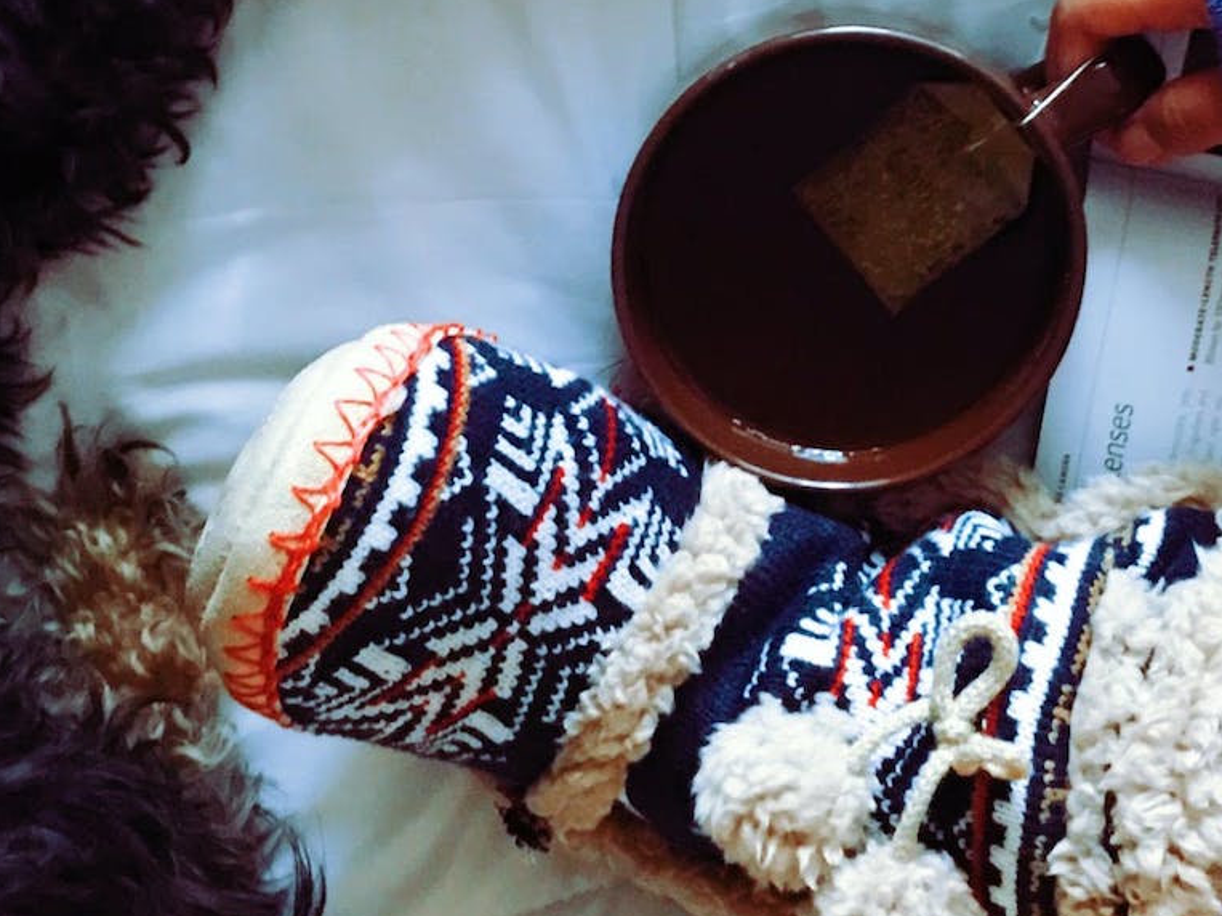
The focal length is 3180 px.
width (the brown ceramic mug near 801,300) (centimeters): 10.9
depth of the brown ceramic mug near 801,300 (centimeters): 75.8
